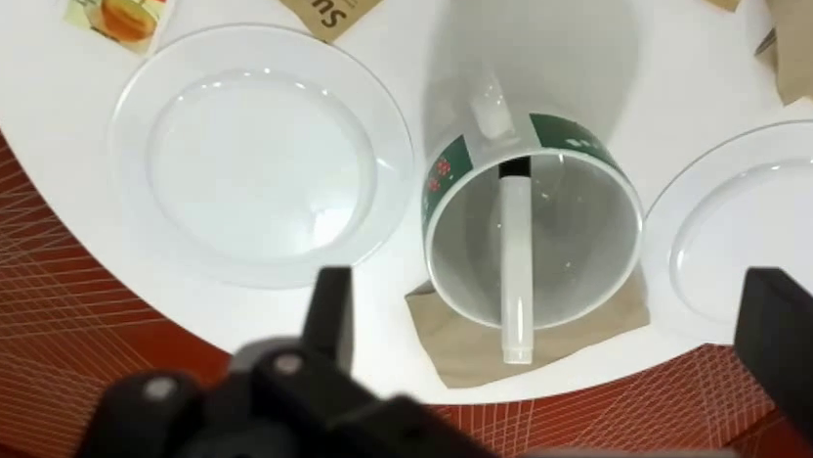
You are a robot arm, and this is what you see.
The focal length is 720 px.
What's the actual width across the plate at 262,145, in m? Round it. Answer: 0.18
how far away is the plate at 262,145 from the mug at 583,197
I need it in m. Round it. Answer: 0.20
